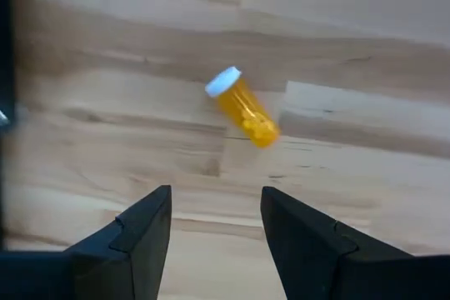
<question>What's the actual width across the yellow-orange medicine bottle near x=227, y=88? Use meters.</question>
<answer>0.025 meters, roughly.</answer>
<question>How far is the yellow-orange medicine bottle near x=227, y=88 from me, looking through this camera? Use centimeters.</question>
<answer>Somewhere near 19.8 centimeters.</answer>
